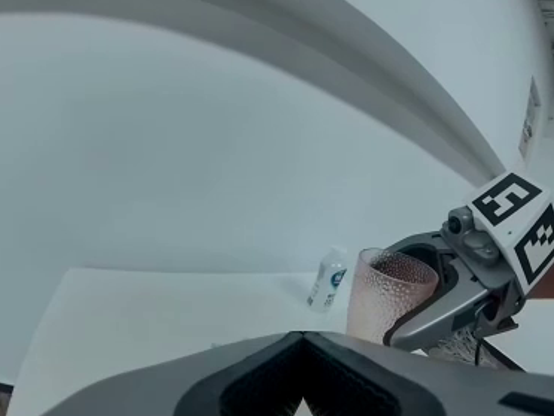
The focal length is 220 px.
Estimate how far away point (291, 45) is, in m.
0.493
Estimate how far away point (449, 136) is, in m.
0.924
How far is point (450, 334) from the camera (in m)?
0.151
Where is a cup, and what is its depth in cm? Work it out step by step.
Position in the image: (393, 294)
Edges: (351, 288), (418, 305)
Size in pixels = √((418 − 351)² + (305 − 288)²) = 69 px
True size ≈ 5.6 cm
Depth = focal length × true size / size in pixels = 220 × 5.6 / 69 = 17.9 cm
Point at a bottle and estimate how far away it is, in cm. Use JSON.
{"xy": [332, 279], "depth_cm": 54.8}
